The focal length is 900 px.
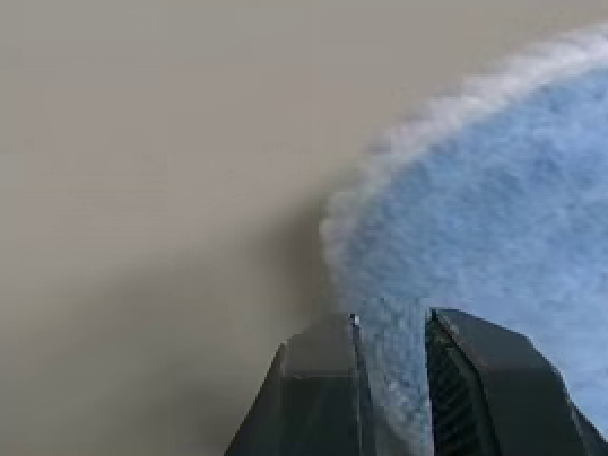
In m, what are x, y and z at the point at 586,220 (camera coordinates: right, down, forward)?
(0.044, -0.001, 0.139)

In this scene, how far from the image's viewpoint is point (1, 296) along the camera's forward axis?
16.2 cm

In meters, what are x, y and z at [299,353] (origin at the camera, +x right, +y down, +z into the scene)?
(0.000, 0.012, 0.084)

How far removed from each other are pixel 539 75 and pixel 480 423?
3.36 inches

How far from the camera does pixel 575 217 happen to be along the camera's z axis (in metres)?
0.14

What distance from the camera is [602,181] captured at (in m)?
0.14

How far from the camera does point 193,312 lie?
16.3 centimetres

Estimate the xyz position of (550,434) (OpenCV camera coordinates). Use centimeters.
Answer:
(2.0, 1.7, 7.1)

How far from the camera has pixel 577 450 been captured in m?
0.07

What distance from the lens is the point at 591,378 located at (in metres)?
0.13

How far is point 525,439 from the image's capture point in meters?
0.07

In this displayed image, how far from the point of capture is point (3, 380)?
149 mm

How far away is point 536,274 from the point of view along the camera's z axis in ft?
0.44
